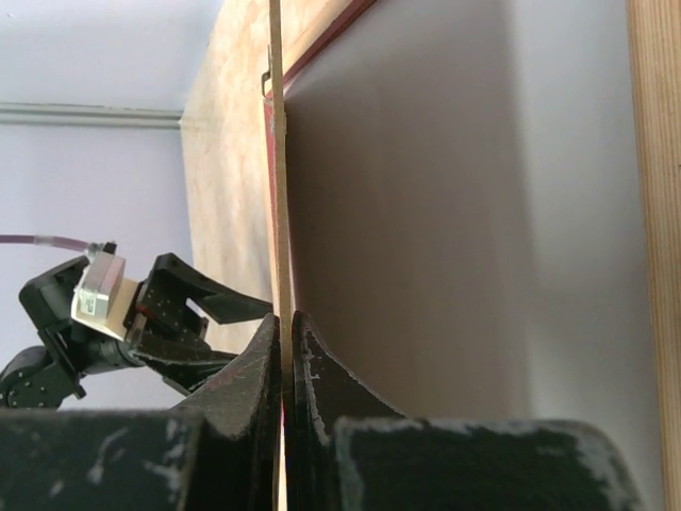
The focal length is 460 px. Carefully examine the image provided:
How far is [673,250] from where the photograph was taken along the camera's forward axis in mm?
150

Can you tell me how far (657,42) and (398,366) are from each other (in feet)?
0.656

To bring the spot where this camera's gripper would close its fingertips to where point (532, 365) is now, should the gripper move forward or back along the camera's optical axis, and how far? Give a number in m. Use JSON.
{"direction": "forward", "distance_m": 0.050}

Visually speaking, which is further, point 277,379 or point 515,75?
point 515,75

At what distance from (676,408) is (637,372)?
1.4cm

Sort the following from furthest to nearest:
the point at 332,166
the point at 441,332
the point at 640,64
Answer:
the point at 332,166, the point at 441,332, the point at 640,64

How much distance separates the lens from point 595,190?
170 millimetres

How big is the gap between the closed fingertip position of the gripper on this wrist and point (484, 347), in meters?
0.113

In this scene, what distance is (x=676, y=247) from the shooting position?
0.487ft

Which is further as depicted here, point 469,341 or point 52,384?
point 52,384

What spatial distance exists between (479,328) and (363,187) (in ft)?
0.409

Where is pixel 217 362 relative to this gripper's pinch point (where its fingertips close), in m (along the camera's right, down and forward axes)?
(-0.094, 0.075, 0.257)

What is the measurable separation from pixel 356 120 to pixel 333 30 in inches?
2.66

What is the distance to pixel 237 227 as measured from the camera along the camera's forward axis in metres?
0.575

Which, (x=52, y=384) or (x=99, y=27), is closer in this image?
(x=52, y=384)

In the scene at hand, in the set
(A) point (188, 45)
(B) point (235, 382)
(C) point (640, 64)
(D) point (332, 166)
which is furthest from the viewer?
(A) point (188, 45)

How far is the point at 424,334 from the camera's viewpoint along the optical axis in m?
0.260

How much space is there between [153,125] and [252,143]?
0.505m

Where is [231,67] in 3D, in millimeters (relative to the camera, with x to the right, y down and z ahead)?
(-134, -230, 553)

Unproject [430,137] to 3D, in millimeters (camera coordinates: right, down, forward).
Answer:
(46, -61, 245)

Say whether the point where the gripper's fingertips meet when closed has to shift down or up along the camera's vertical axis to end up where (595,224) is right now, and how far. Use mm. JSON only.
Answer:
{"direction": "up", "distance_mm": 33}

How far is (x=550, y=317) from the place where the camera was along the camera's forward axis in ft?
0.620

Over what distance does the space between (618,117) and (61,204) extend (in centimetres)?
89.2

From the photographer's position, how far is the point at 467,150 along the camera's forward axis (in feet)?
0.731

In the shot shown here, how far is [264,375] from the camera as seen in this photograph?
0.092 meters

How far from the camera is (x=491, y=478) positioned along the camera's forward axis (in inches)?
1.24

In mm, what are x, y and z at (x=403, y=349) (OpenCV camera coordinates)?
(37, 56, 277)
